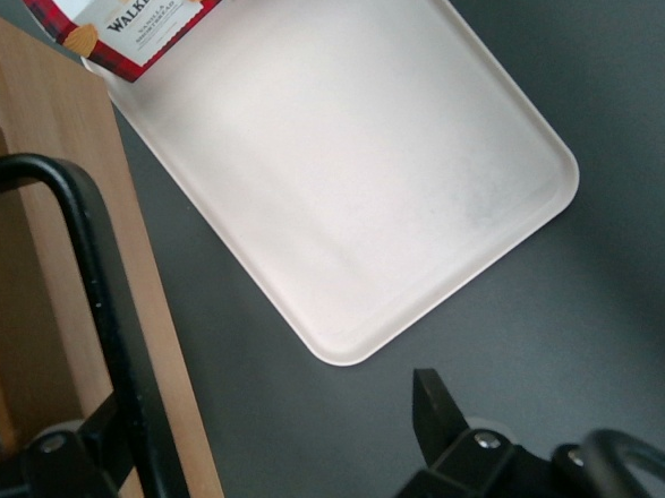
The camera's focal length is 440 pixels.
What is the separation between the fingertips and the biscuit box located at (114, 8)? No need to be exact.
28cm.
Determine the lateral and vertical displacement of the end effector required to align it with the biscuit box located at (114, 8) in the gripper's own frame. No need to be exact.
Left: 13cm and up: 18cm.
